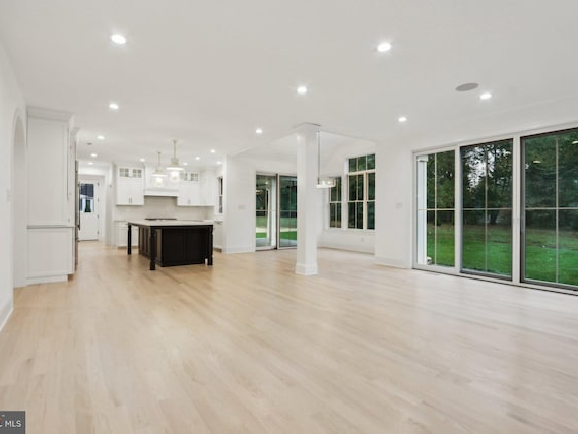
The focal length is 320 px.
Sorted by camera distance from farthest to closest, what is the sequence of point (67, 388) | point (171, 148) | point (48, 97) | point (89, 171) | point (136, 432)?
point (89, 171) → point (171, 148) → point (48, 97) → point (67, 388) → point (136, 432)

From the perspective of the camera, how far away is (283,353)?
255 cm

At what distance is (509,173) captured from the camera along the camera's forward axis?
215 inches

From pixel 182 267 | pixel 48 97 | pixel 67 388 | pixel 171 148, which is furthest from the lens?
pixel 171 148

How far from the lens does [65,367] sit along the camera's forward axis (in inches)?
88.3

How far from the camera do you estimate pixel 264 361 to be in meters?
2.41

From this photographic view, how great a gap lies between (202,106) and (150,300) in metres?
2.95

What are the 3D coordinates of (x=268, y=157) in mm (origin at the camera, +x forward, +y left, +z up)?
(9666, 633, 1839)

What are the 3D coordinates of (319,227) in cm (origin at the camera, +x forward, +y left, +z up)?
(1085, -103, -35)

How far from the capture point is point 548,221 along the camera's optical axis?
5.09 metres

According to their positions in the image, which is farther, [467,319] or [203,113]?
[203,113]

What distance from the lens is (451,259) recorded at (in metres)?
6.33

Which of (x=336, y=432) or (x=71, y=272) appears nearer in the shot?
(x=336, y=432)

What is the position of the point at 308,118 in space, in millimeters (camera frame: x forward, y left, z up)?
(5516, -331, 1719)

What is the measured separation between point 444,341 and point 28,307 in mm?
4566

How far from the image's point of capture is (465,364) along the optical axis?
2447mm

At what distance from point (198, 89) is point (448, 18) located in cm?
298

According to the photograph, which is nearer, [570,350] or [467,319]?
[570,350]

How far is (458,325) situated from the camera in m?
3.33

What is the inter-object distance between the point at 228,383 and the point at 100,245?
10.3 m

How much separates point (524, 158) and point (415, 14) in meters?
3.96

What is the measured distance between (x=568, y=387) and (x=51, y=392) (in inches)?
131

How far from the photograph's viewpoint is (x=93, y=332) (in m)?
2.91
